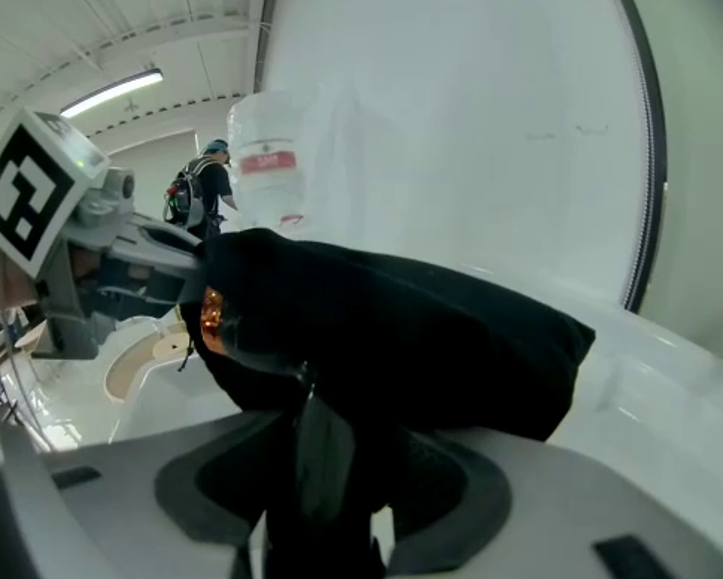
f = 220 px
I need the actual distance from the surface at (x=325, y=167) to the surface at (x=204, y=138), not the on-screen one.
(A) 2.37 m (B) 4.78 m (C) 3.36 m
C
Distance of the surface at (x=203, y=105) from the lens?
(A) 1.51 m (B) 2.37 m (C) 0.97 m
B
Let me know the depth of the surface at (x=182, y=291).
(A) 0.23 m (B) 0.07 m (C) 0.41 m (D) 0.13 m
D
what depth is the surface at (x=204, y=138) at
(A) 2.58 m (B) 0.65 m (C) 5.15 m (D) 1.29 m
A
Let me check the distance from the surface at (x=465, y=193) to the surface at (x=182, y=291).
(A) 0.43 m (B) 0.20 m
A
What's the distance to the surface at (x=465, y=193) from the camera position?
(A) 0.37 m (B) 0.09 m (C) 0.19 m
A
What is the direct line distance between the surface at (x=203, y=121) and the surface at (x=146, y=199)?
(A) 6.85 m (B) 3.19 m (C) 1.49 m
C
